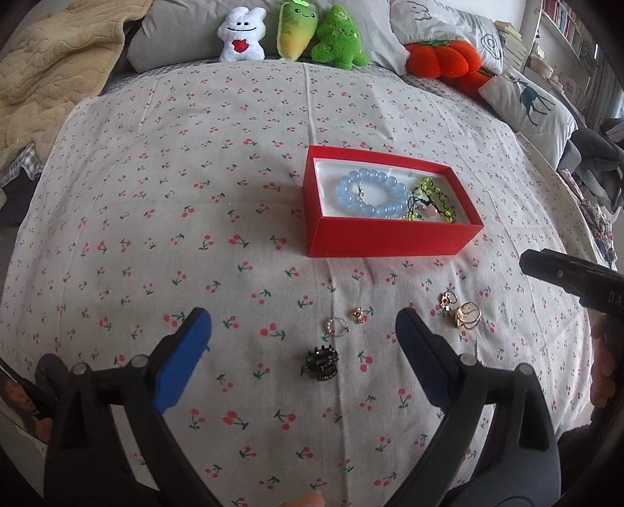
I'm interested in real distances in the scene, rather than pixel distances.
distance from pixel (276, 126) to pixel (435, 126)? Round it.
32 cm.
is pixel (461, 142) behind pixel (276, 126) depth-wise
Yes.
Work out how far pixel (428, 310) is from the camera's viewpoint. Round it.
20 cm.
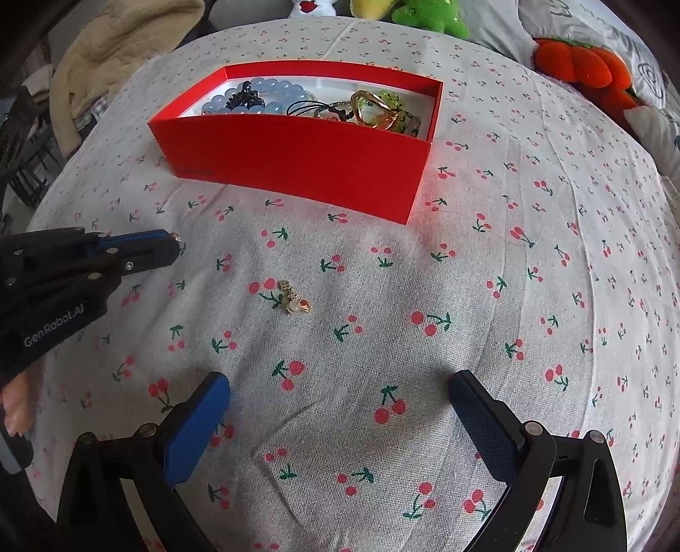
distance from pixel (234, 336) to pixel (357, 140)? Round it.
10 cm.
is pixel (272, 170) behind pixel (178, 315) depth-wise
Yes.
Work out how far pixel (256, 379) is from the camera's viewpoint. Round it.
10 cm.
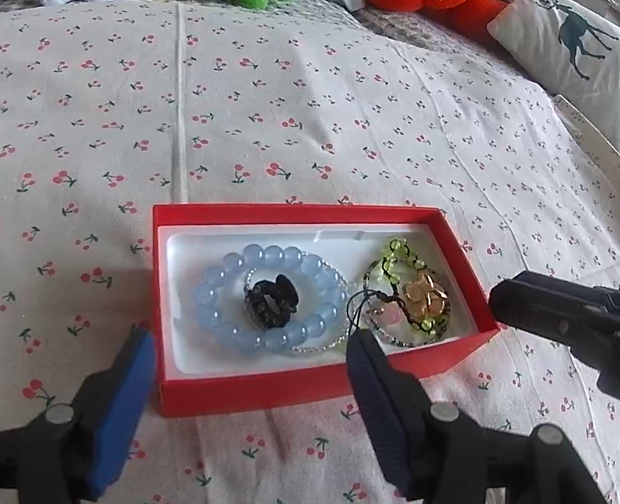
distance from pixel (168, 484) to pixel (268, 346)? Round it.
8 cm.
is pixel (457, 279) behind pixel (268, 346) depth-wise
Yes.
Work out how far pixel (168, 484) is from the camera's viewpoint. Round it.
15 cm.
